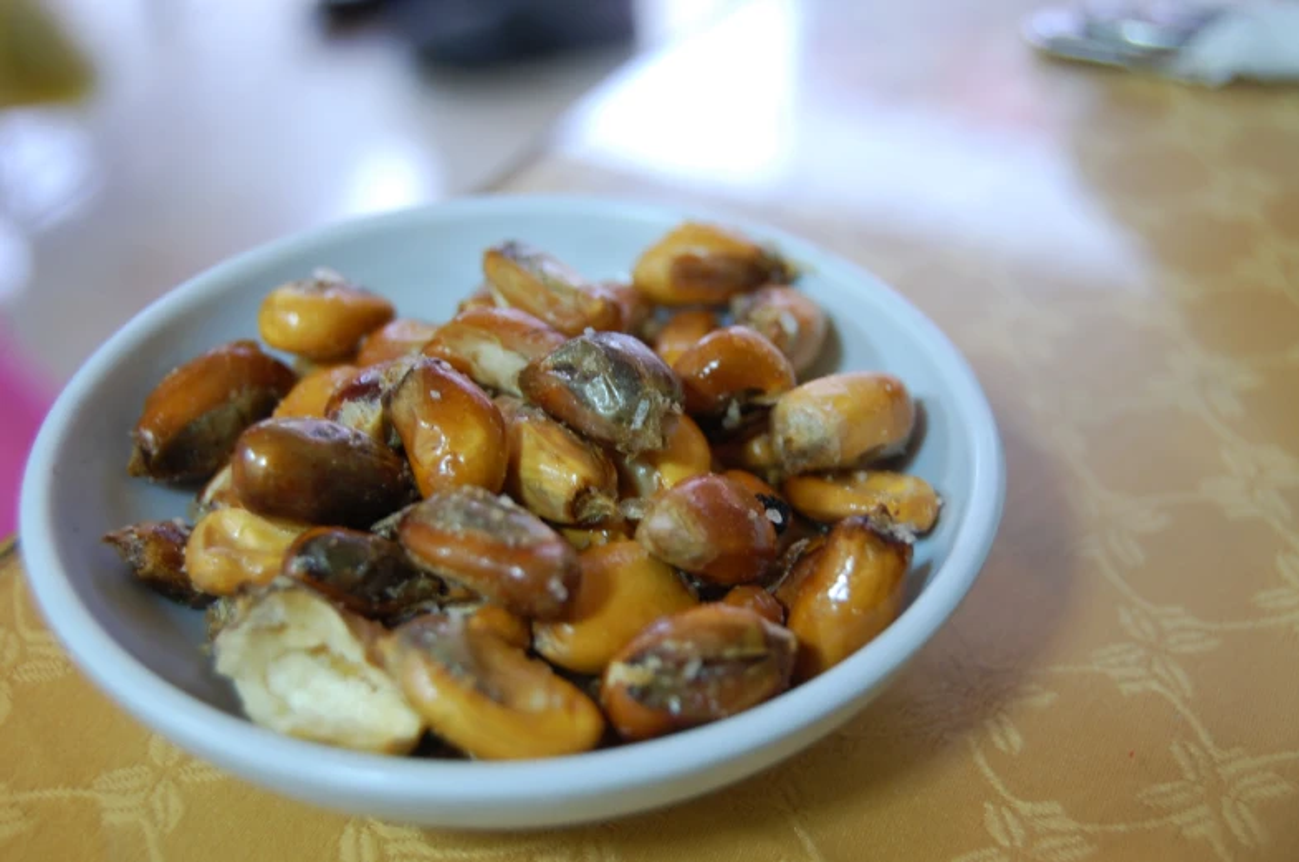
The object referred to as the roasted corn kernel at <488, 692> is roughly 0.020 m long.
